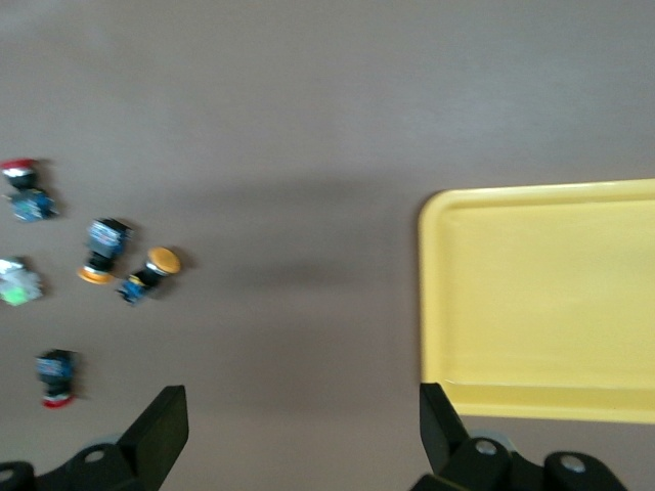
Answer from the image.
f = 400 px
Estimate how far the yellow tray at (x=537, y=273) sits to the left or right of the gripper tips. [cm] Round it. That's 25 centimeters to the right.
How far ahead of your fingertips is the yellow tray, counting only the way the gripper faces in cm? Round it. It's 27 centimeters.
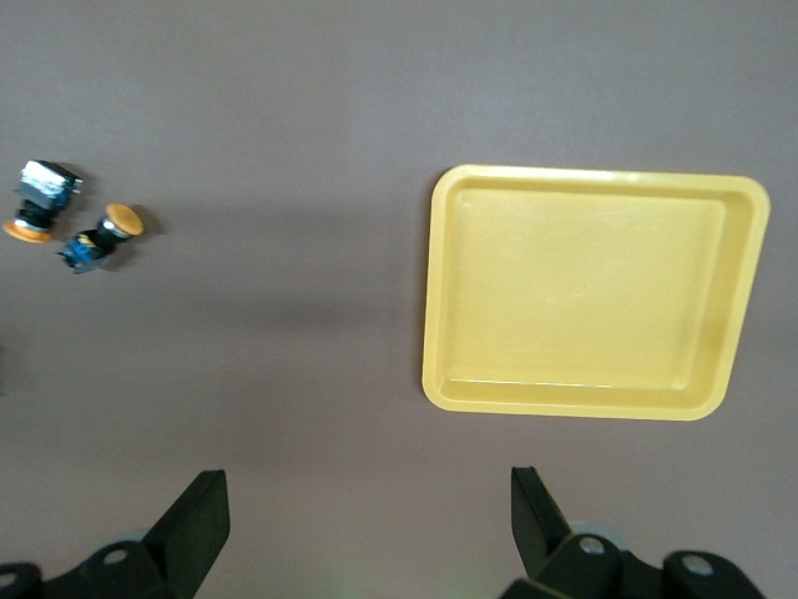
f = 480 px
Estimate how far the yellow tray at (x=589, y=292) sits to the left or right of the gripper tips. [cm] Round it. That's 22 centimeters to the right.
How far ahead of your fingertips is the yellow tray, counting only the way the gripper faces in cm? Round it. It's 36 centimeters.
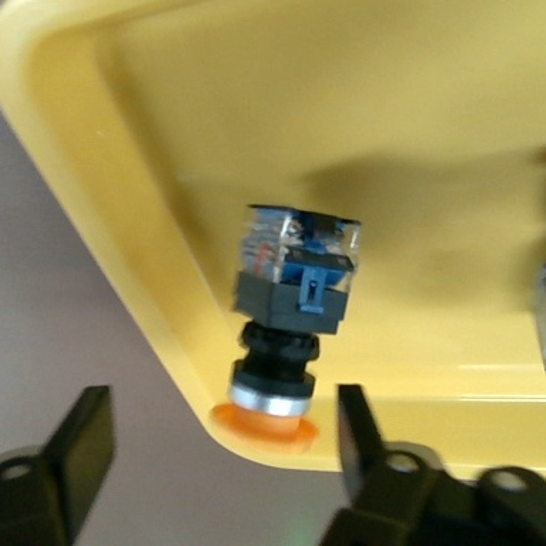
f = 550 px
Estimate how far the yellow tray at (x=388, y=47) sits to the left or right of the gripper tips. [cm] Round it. That's 5 centimeters to the right.
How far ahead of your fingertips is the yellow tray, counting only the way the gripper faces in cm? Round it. It's 2 centimeters.
